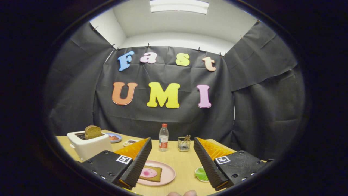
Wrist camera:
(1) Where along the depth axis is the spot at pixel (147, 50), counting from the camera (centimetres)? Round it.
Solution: About 108 centimetres.
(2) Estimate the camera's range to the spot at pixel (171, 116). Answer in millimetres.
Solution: About 944 millimetres.
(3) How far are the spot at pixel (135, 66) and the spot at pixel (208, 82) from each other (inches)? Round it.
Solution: About 40 inches.
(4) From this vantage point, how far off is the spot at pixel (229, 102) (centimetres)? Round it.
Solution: About 102 centimetres.
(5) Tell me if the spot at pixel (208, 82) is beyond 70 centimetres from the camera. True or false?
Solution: True.
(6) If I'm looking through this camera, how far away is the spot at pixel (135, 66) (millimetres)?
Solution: About 1005 millimetres.
